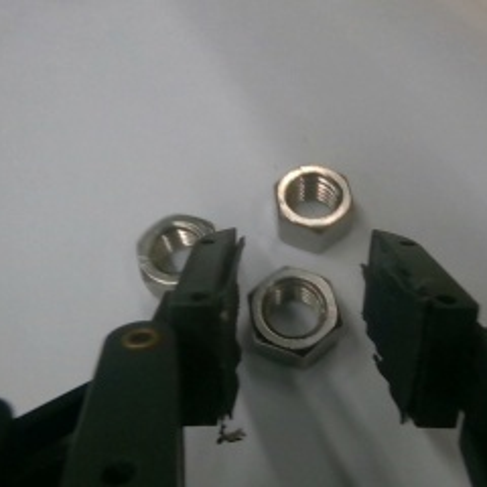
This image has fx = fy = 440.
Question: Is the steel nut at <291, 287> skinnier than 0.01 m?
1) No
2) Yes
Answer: 1)

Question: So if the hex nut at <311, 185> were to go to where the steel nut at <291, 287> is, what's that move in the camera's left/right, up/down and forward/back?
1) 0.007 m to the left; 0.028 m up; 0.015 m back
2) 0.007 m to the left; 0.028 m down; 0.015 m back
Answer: 2)

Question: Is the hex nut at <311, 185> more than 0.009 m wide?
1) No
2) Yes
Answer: 2)

